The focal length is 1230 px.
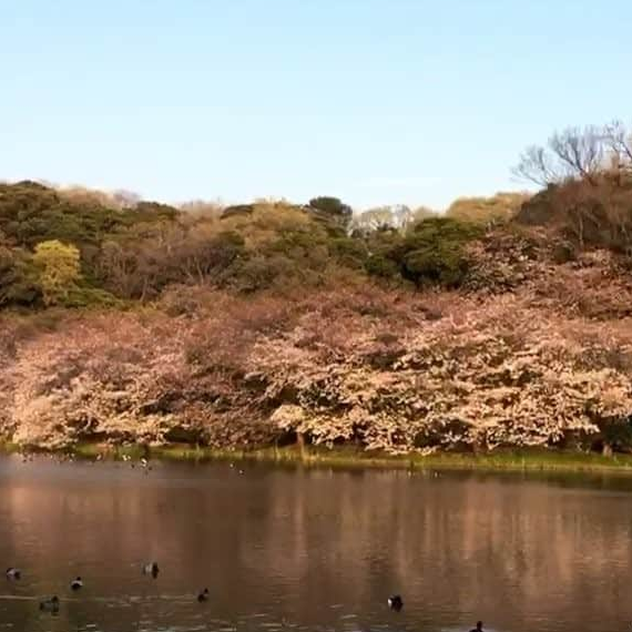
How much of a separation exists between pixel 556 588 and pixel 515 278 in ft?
109

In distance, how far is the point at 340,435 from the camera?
41531mm

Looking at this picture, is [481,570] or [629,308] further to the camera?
[629,308]

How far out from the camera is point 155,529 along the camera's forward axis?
2483cm

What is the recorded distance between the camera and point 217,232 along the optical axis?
7714cm

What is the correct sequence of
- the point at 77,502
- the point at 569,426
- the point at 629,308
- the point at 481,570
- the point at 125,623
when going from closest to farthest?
the point at 125,623, the point at 481,570, the point at 77,502, the point at 569,426, the point at 629,308

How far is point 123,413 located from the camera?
147 feet

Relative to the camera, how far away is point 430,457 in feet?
132

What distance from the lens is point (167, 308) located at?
185 feet

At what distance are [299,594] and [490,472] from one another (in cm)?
1960

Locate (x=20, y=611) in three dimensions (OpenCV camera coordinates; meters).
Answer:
(-4.08, 4.08, 16.95)

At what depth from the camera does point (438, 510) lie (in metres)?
28.1

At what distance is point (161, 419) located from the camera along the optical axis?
144 feet

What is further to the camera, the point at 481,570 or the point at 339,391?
the point at 339,391

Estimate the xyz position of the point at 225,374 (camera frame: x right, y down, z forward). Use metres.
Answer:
(-3.16, 2.04, 43.15)

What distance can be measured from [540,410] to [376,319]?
741 centimetres

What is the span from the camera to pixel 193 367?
143 ft

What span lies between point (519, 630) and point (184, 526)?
1038 cm

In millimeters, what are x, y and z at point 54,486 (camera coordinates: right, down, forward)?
(-6887, 4489, 32446)

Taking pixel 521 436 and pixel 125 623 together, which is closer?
pixel 125 623

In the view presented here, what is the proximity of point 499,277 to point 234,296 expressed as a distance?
12.3 meters

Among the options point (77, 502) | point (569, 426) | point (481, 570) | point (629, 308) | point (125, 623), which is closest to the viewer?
point (125, 623)

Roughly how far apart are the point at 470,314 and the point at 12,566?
24.2 m
